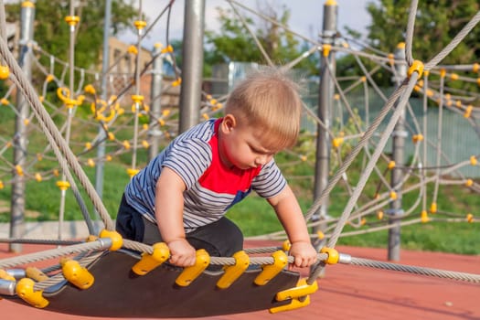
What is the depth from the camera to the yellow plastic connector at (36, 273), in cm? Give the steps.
Edges: (25, 269), (47, 279)
Real size across the line of sight ≈ 5.7 cm
Size in pixels = √((47 - 25)² + (279 - 269)²) = 24 px
Focal length ≈ 730 px
Depth = focal length · real size / size in pixels = 730 · 5.7 / 24 = 173.4 cm
